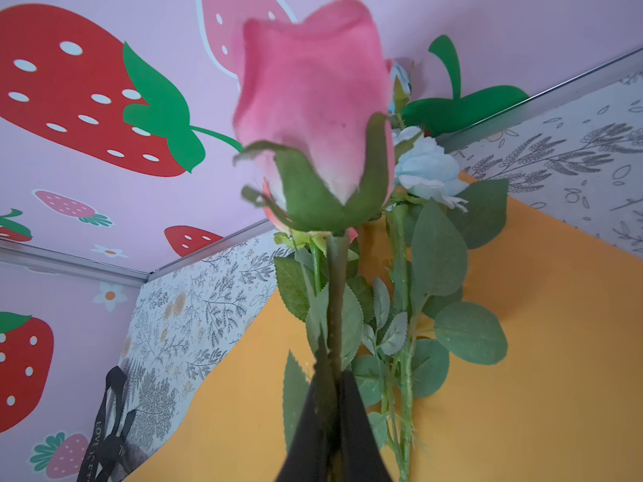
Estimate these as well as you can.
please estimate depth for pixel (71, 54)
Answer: Around 20.7 cm
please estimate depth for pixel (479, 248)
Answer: Around 17.3 cm
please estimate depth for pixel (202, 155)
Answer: Around 29.4 cm
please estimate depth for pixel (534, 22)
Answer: Around 15.5 cm
